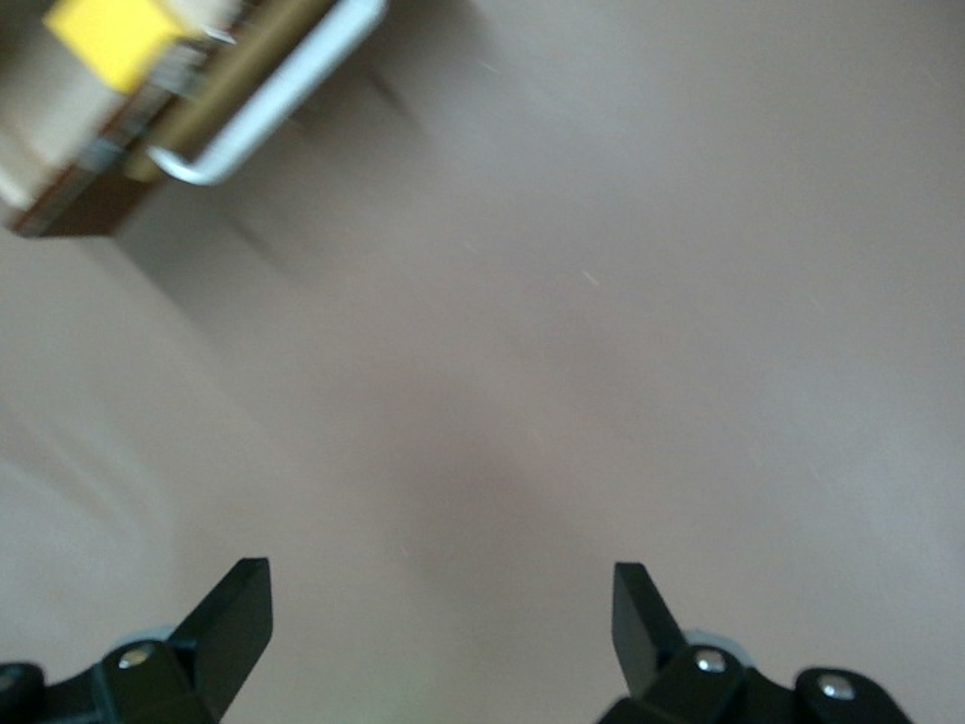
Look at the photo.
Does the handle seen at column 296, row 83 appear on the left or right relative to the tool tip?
Left, that's it.

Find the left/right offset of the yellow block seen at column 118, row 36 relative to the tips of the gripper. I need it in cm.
Roughly 18.8 cm left for the yellow block seen at column 118, row 36.

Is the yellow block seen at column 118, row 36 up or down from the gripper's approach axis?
To aim directly at the yellow block seen at column 118, row 36, the end effector must shift, in its own frame, up.

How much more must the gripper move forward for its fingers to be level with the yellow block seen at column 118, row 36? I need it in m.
About 0.180 m along the axis.

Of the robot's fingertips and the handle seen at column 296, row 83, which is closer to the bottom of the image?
The robot's fingertips are closer to the bottom edge than the handle seen at column 296, row 83.

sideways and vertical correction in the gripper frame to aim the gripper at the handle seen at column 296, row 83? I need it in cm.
The sideways and vertical offset from the gripper's axis to the handle seen at column 296, row 83 is 10.0 cm left and 20.3 cm up.

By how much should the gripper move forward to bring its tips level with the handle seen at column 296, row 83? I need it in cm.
Estimated 20.5 cm.

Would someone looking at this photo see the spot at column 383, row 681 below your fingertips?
Yes.

